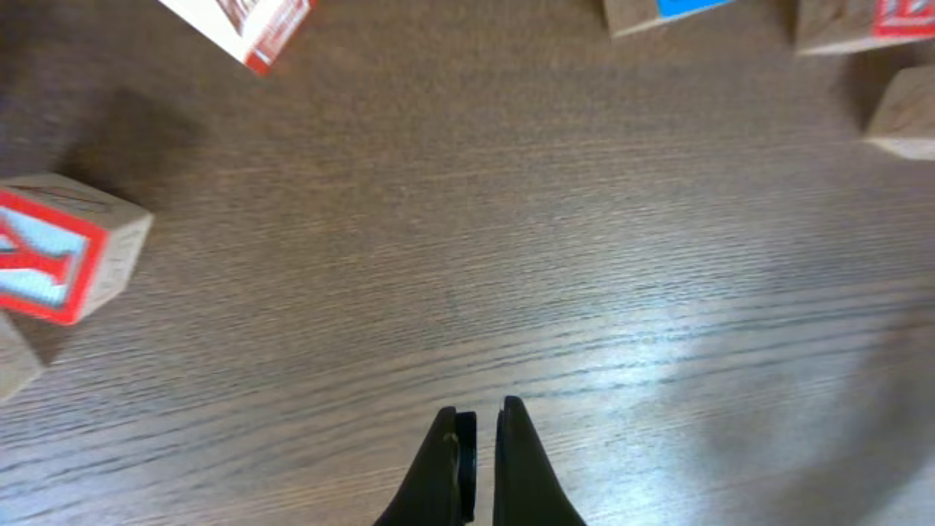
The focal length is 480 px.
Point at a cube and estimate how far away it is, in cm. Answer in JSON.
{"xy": [73, 231], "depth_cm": 12.4}
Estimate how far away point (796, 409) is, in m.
0.24
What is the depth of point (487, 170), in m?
0.18
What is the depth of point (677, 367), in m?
0.22
